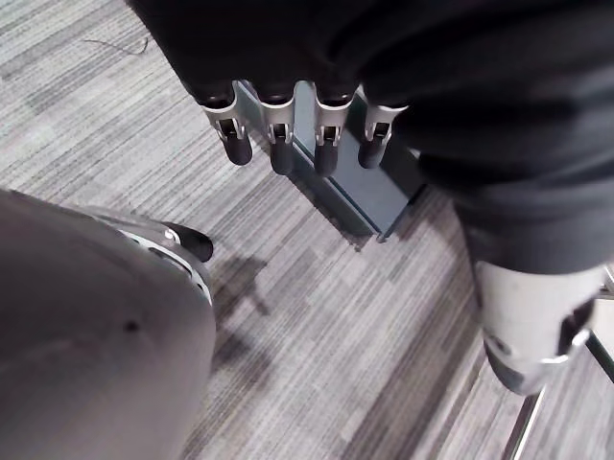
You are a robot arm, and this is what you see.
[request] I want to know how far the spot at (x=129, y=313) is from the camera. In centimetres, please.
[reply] 14.2 cm
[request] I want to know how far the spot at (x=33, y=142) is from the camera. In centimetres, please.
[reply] 51.2 cm
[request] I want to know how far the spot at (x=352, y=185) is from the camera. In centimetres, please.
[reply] 55.1 cm
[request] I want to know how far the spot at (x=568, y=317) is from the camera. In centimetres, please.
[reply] 9.2 cm
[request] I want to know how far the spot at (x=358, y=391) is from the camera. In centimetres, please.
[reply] 67.0 cm
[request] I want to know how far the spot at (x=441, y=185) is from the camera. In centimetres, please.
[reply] 8.1 cm
